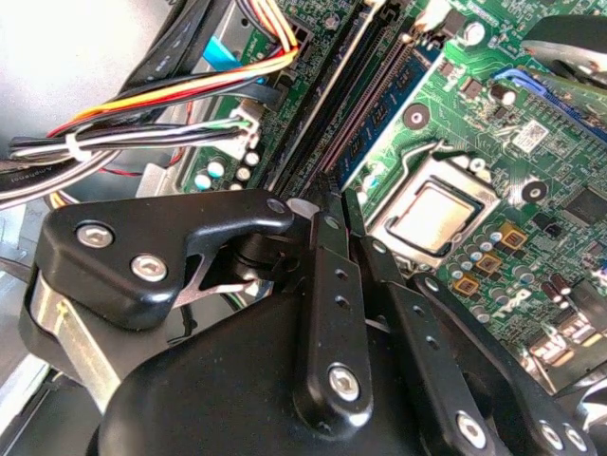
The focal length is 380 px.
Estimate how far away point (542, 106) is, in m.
0.166
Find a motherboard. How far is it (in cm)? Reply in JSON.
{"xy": [517, 201], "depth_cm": 19.1}
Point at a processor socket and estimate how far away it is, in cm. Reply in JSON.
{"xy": [434, 209], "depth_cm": 18.9}
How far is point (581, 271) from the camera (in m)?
0.214
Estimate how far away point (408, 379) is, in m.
0.080
